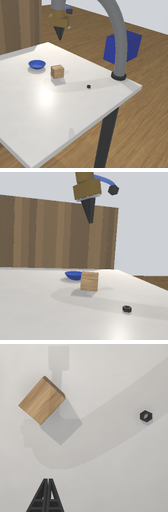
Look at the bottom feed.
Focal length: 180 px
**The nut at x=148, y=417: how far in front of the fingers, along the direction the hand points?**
about 0.216 m

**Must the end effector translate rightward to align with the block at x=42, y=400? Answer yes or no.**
no

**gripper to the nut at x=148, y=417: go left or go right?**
right

